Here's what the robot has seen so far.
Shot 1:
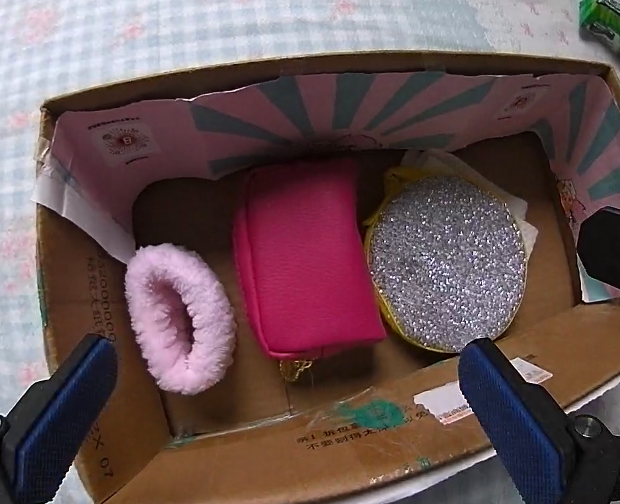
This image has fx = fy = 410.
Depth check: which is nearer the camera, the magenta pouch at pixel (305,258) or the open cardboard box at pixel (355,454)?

the open cardboard box

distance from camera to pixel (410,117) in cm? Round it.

21cm

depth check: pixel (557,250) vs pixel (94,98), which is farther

pixel (557,250)

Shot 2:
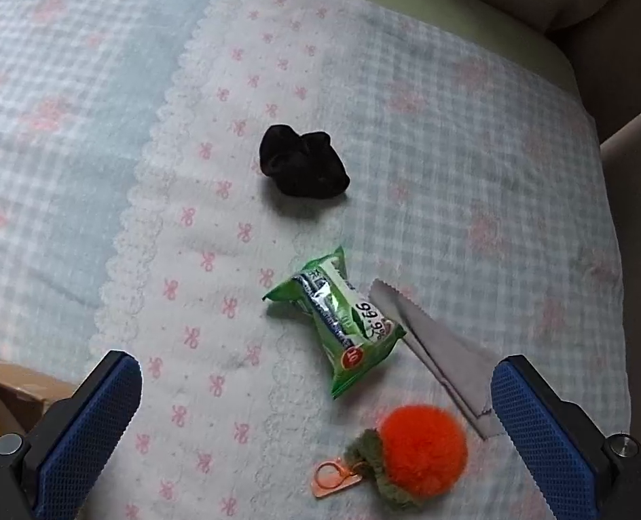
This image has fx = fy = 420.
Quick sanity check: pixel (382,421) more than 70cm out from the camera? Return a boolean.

false

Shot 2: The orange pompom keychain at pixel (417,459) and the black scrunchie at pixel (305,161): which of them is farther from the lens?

the black scrunchie

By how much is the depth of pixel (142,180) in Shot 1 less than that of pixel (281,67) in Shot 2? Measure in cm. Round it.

17cm

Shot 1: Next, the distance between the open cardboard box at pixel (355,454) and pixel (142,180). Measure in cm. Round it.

18cm

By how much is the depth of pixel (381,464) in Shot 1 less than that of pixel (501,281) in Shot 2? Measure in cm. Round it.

23cm

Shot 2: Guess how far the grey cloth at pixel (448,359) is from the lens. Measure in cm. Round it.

34cm

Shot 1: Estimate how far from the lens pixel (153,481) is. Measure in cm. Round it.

15cm

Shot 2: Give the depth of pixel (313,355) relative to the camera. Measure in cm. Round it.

32cm

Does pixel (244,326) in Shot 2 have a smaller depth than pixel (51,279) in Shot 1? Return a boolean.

false

